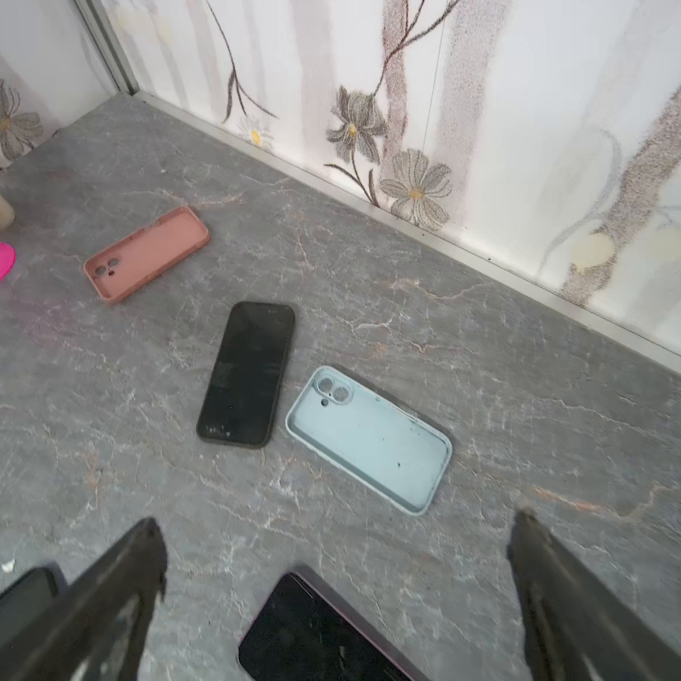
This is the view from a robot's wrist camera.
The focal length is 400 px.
**Question:** If the camera were rotated 180 degrees about its viewing axis, would the black phone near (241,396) appear to the right of the gripper?
**Answer:** yes

**Question:** A stop to keep the black phone from being shoved away by the gripper should go on which side of the black phone, left or right, in the camera's view?
**Answer:** left

